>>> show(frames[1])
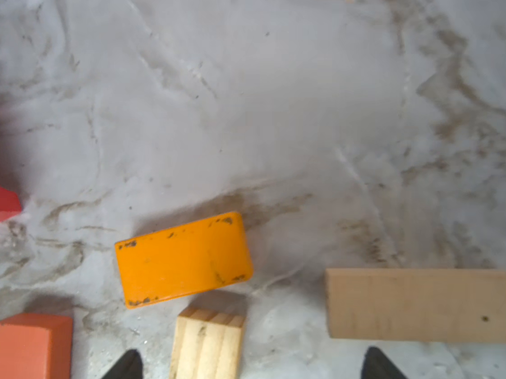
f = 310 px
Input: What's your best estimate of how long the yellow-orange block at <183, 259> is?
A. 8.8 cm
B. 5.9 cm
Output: B.
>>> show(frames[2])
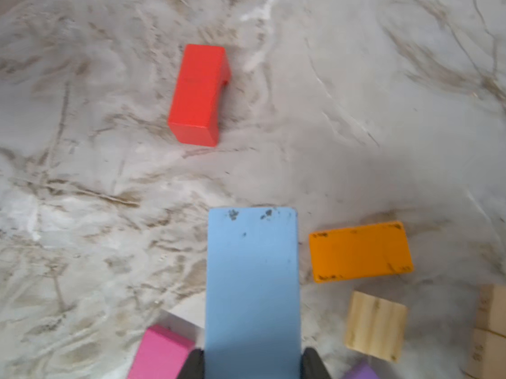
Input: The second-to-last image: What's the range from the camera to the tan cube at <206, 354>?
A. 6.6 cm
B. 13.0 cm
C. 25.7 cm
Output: B.
